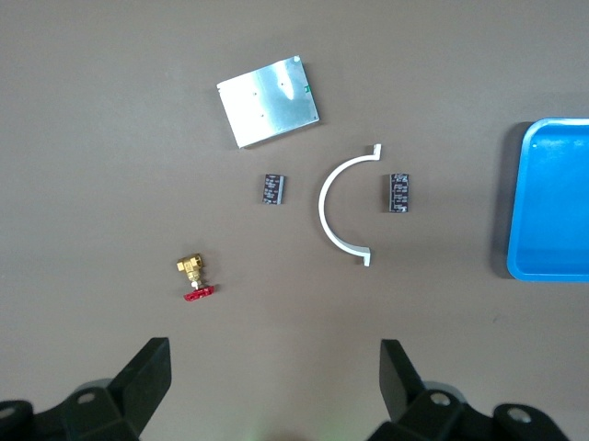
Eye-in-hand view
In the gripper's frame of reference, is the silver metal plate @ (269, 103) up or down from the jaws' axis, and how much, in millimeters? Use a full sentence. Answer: The TCP, moving up or down in the gripper's own frame to center on the silver metal plate @ (269, 103), needs to go 211 mm up.
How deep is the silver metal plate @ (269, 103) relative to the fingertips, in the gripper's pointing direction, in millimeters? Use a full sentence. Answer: Only counting the approach direction, the silver metal plate @ (269, 103) is forward of the fingertip plane by 390 mm.
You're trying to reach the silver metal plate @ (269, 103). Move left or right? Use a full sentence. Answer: From the hand's current position, the silver metal plate @ (269, 103) is to the left.
